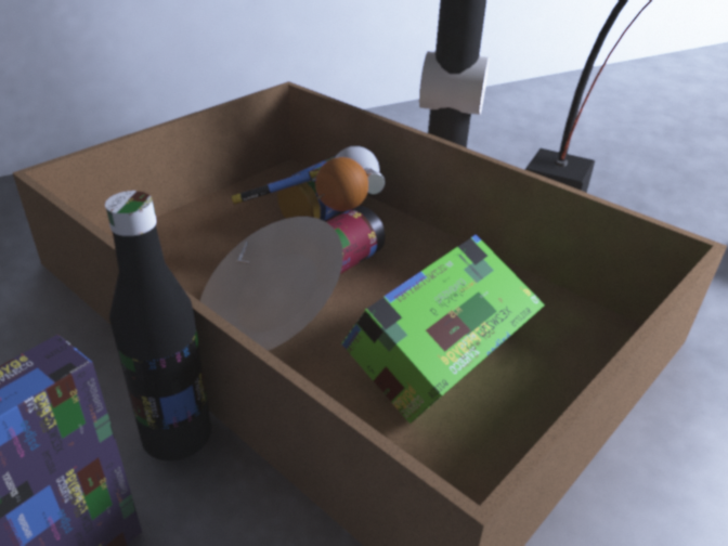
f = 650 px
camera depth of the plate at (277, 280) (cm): 63.4
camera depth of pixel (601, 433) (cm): 53.6
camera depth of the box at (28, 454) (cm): 37.0
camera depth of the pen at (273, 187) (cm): 77.4
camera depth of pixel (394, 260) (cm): 78.0
